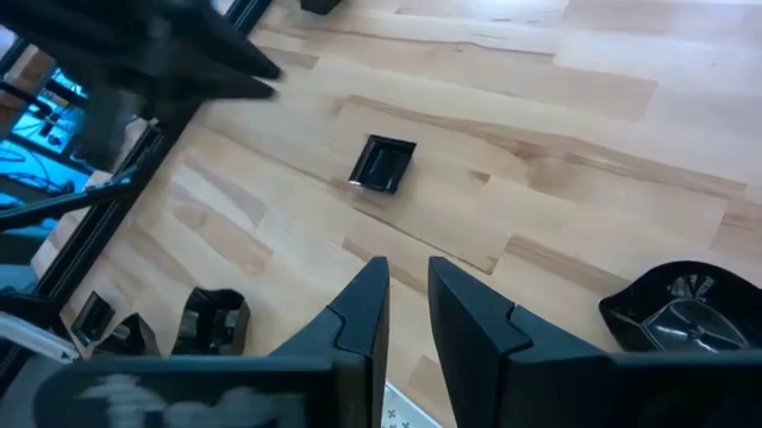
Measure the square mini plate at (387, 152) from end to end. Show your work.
Actual size ≈ 5.8 cm
Endpoints: (370, 188), (393, 139)
Apparent size = √((393 − 370)² + (188 − 139)²) = 54 px
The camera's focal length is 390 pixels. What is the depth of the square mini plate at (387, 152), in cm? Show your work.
Distance = focal length × actual size / apparent size = 390 × 5.8 / 54 = 41.9 cm
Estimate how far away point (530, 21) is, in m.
0.420
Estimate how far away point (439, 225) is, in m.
0.376
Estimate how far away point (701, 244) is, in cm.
27.7
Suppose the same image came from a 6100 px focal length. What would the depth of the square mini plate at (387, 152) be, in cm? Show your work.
Distance = focal length × actual size / apparent size = 6100 × 5.8 / 54 = 655.2 cm
